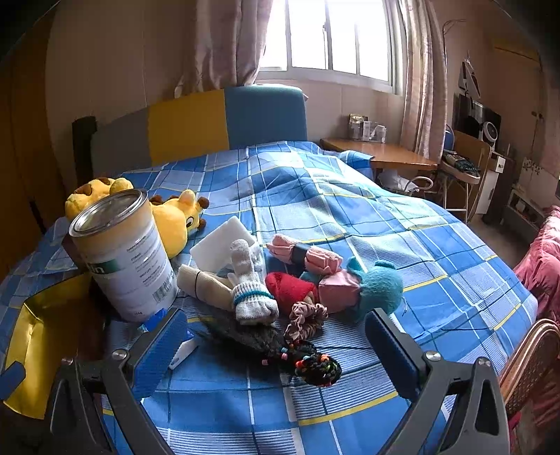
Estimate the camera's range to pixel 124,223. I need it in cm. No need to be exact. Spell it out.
Twenty centimetres.
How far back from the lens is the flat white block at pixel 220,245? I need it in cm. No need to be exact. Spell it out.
Thirty-two centimetres.
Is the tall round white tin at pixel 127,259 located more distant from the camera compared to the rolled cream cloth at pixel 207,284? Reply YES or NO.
NO.
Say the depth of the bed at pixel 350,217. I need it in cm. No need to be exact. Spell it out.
Forty-eight centimetres.
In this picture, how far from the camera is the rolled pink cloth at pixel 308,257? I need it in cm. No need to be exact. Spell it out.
Thirty-two centimetres.
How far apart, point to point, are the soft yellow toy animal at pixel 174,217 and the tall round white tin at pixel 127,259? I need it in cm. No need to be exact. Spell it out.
Fourteen centimetres.
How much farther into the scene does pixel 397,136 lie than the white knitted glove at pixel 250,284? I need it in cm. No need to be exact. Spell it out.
One hundred five centimetres.
